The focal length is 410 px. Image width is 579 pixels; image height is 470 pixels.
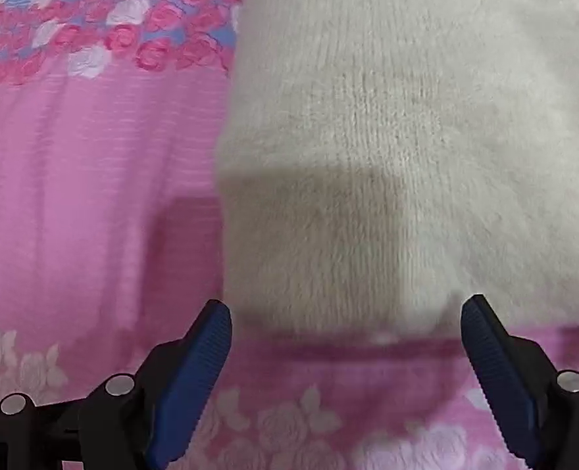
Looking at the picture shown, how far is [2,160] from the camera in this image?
220 millimetres

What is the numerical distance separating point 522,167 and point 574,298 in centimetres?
5.1

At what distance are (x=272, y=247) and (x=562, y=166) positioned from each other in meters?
0.10

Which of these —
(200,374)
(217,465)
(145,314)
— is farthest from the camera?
(145,314)

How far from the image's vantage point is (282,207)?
124mm

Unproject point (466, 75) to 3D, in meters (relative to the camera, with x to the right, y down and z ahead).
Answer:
(0.063, -0.058, 0.128)

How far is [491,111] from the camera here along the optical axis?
0.403ft

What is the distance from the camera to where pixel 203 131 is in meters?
0.21

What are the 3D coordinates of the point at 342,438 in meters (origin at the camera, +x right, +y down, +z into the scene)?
(0.019, 0.082, 0.147)

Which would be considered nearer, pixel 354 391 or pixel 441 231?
pixel 441 231

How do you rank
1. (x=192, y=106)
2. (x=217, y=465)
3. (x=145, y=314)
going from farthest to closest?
(x=192, y=106) > (x=145, y=314) > (x=217, y=465)

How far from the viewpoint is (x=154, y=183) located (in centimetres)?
20.0

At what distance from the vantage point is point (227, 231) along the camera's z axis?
137mm

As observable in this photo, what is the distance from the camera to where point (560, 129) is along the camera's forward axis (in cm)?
12.3

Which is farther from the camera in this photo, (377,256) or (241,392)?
(241,392)

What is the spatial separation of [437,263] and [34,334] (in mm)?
198

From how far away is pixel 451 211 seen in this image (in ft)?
0.38

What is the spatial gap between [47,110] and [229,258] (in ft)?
0.64

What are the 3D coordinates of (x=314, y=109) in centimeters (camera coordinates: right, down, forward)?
(0.8, -4.1, 12.9)

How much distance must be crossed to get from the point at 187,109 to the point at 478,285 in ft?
0.58

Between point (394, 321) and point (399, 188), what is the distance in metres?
0.04

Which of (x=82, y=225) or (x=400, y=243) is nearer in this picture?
(x=400, y=243)

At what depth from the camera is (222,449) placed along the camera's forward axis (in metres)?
0.15
